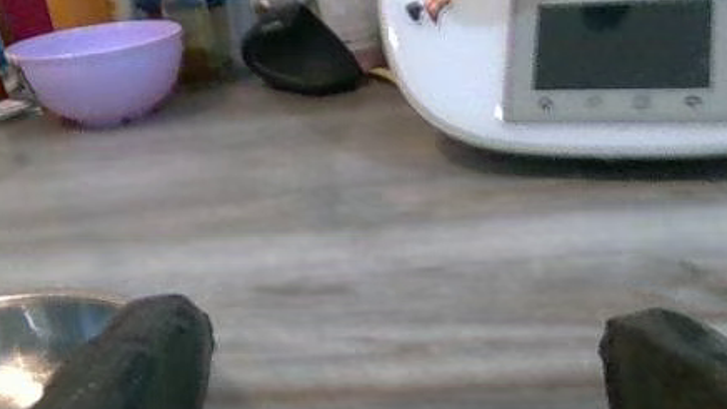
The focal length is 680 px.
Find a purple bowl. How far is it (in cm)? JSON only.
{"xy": [100, 74], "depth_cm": 51.2}
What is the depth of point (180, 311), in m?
0.092
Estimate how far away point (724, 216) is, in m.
0.330
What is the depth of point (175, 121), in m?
0.548
